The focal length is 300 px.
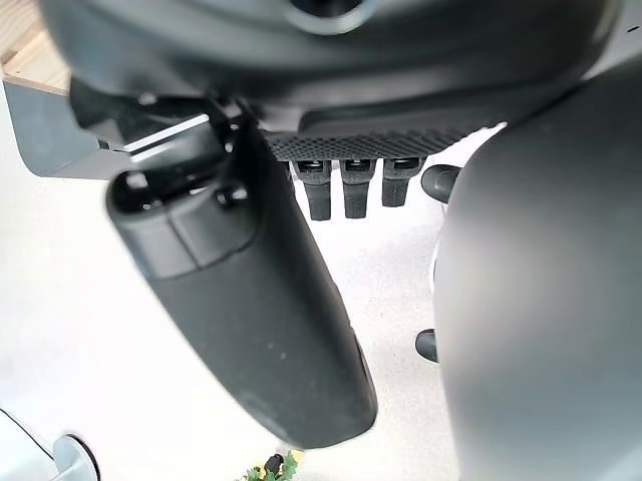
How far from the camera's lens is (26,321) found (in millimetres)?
1050

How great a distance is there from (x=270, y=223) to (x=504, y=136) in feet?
0.24

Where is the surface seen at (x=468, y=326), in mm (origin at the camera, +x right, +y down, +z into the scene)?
(47, 25, 97)

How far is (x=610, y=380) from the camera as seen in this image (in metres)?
0.07

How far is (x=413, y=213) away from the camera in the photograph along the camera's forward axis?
1.902 feet

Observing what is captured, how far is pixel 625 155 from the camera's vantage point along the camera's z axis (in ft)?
0.24

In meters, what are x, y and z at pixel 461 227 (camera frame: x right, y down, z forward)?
(0.047, -0.006, 0.101)

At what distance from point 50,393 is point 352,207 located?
1444 millimetres

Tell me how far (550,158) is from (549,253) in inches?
1.02

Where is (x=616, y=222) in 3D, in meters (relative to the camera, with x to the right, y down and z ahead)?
(0.072, -0.006, 0.073)

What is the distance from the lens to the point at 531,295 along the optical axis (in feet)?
0.27

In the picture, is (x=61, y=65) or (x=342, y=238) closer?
(x=61, y=65)

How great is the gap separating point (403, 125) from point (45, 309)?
1353mm

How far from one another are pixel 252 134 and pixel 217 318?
0.130ft

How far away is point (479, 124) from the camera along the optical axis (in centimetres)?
7.2

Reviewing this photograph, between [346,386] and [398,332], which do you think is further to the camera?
[398,332]

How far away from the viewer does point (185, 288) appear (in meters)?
0.06

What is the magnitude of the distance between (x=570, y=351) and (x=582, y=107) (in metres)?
0.07

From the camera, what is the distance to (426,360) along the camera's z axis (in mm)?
604

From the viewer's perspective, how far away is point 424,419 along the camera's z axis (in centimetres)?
61.7

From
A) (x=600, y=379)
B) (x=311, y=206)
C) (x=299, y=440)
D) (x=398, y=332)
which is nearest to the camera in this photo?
(x=600, y=379)

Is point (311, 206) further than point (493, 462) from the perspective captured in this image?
Yes

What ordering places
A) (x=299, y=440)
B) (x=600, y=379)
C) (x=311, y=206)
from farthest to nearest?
(x=311, y=206)
(x=299, y=440)
(x=600, y=379)
